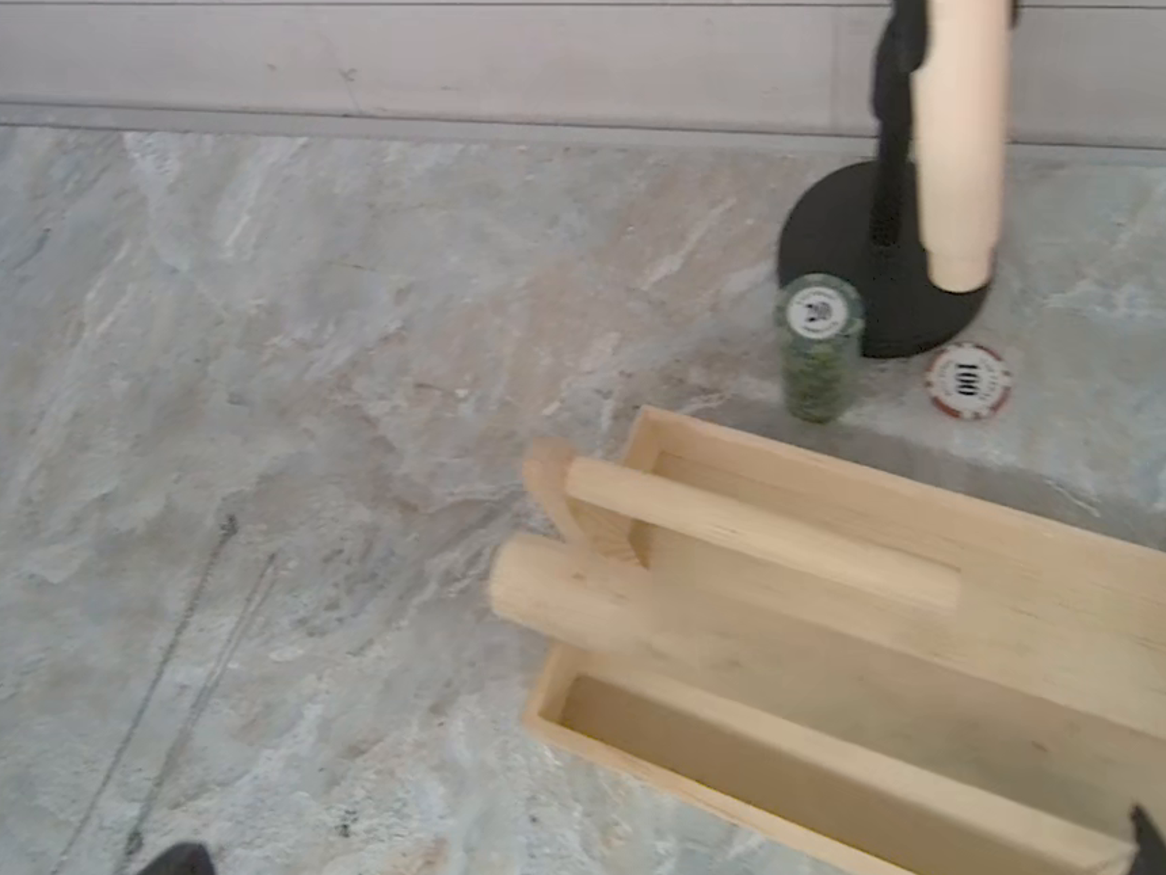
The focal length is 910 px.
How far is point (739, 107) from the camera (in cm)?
56.9
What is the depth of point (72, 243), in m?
0.62
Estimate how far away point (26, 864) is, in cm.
43.6
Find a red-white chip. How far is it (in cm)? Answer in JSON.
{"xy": [971, 376], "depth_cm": 46.2}
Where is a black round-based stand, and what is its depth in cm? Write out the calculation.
Pixel: (826, 240)
Edges: (816, 182), (924, 351)
Apparent span = √((924 − 816)² + (351 − 182)²) = 201 px
Physical span ≈ 11.1 cm
Depth = focal length × physical span / apparent span = 910 × 11.1 / 201 = 50.3 cm
